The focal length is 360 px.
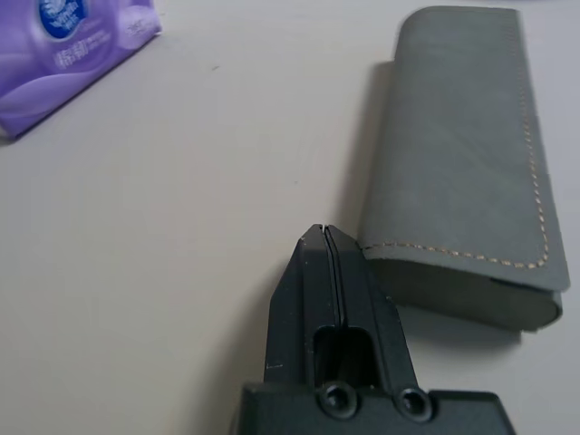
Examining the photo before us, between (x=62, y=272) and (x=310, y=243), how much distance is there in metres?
0.102

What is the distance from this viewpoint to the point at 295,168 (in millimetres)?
167

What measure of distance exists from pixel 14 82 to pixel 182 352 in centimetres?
15.5

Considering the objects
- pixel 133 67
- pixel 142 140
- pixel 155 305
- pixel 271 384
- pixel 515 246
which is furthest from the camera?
pixel 133 67

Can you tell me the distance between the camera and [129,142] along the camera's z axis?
18.3 centimetres

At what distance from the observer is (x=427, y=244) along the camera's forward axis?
0.107 m

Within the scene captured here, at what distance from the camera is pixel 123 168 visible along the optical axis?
0.173 m

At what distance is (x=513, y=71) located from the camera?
0.501 ft

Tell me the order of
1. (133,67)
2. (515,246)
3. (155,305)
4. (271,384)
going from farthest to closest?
(133,67) > (155,305) > (515,246) > (271,384)

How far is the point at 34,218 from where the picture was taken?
0.157 metres

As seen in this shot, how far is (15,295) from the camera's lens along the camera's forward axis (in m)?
0.136

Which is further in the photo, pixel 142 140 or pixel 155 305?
pixel 142 140

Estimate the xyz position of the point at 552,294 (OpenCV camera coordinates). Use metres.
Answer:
(0.074, 0.021, 0.099)

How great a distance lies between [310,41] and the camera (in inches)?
9.17

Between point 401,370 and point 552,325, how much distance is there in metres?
0.083

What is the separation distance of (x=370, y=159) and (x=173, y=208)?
93mm

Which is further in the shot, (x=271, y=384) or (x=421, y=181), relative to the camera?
(x=421, y=181)

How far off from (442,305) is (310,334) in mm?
63

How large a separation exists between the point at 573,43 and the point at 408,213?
0.668 ft

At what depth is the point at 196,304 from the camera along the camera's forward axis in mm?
131

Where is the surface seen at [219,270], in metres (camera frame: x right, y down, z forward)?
(-0.027, 0.020, 0.139)

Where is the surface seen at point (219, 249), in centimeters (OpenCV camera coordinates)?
(-2.8, 1.2, 14.4)

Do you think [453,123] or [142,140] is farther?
[142,140]
